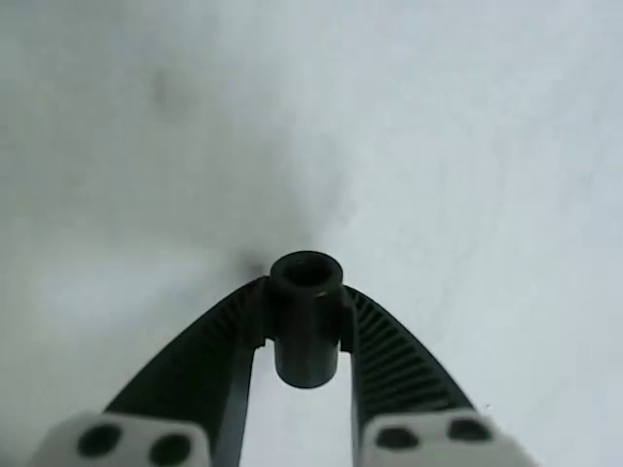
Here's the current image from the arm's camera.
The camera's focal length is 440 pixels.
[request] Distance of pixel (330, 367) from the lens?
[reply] 13.3 cm
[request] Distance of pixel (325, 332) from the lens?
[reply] 12.4 cm
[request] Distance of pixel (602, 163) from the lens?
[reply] 14.0 cm
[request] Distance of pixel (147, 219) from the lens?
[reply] 13.4 cm
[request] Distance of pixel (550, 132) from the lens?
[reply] 13.7 cm
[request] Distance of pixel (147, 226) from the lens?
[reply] 13.4 cm
